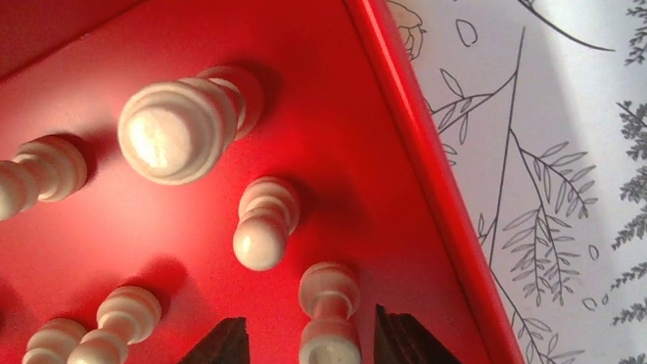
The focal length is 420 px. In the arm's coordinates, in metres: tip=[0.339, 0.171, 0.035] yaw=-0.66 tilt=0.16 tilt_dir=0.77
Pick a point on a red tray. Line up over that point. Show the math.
Red tray: at (37, 34)
Where the gripper would land: (320, 339)
Gap right in the image ~ -0.057 m
Gap up in the image ~ 0.067 m
Image right, in the arm's axes = (cos(yaw), sin(yaw)) = (cos(-0.66), sin(-0.66)) = (0.790, -0.613)
Image up, in the arm's axes = (-sin(yaw), cos(yaw)) = (0.613, 0.790)
Move = gap right * image right + gap up * image up = -0.057 * (0.790, -0.613) + 0.067 * (0.613, 0.790) = (-0.004, 0.088) m
New position = tip + move = (0.339, 0.171) + (-0.004, 0.088) = (0.335, 0.259) m
Distance to move = sqrt((-0.004)**2 + 0.088**2) = 0.088 m
Already lined up (within 0.02 m)? 0.088 >= 0.02, so no
